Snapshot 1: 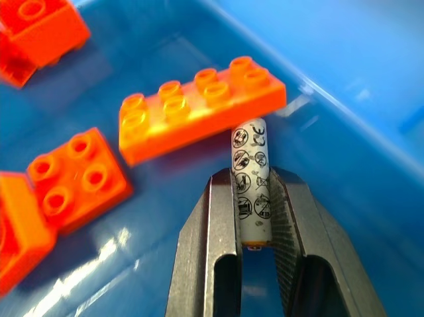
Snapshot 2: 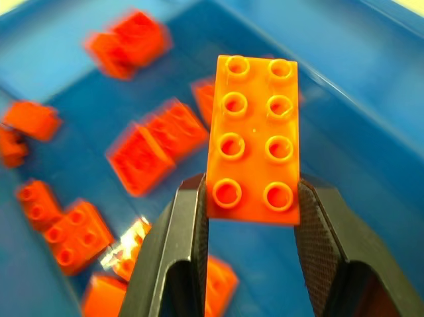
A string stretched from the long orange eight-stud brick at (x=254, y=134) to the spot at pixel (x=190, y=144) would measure 78 millimeters.
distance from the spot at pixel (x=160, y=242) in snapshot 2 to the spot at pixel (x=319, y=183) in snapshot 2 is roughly 48 millimeters
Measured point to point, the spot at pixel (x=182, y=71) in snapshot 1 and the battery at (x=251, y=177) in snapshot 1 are 73 millimeters apart.
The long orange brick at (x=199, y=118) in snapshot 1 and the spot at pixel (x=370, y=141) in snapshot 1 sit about 68 millimeters from each other.
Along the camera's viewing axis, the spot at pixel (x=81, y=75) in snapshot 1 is 139 millimeters out.
